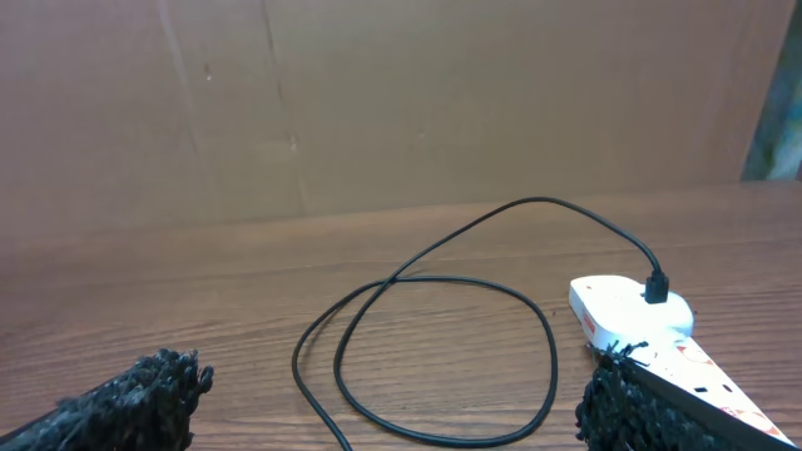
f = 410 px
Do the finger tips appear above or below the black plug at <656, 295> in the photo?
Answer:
The finger tips appear below the black plug at <656, 295> in the photo.
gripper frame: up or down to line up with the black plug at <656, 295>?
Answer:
It's down.
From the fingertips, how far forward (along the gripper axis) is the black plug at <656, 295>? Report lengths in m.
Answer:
Around 0.173 metres forward.
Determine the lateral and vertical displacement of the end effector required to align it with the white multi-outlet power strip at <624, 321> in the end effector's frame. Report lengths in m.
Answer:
You'd move 0.161 metres right and 0.112 metres down.
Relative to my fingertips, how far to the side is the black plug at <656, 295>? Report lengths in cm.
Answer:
Maybe 18.6 centimetres right.
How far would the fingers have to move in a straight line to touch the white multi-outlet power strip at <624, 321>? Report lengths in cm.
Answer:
Roughly 25.5 centimetres.
